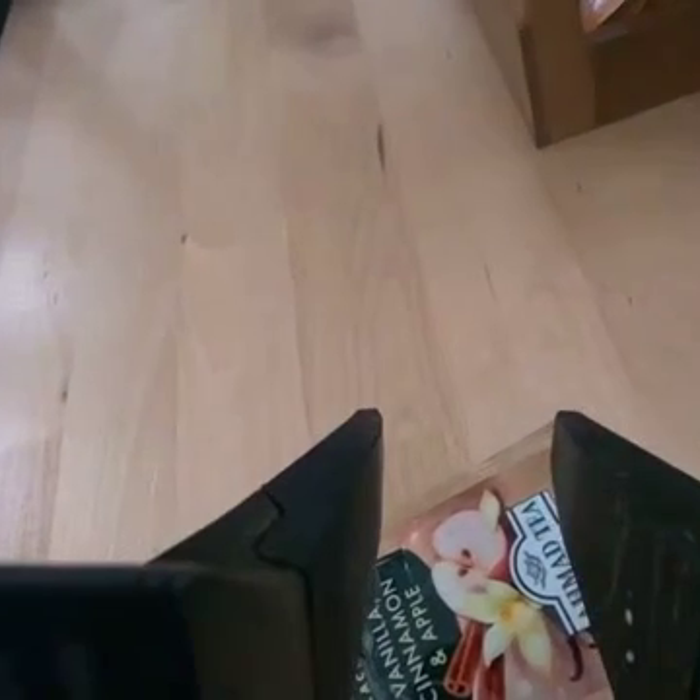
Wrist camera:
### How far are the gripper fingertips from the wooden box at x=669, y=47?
0.163 m.

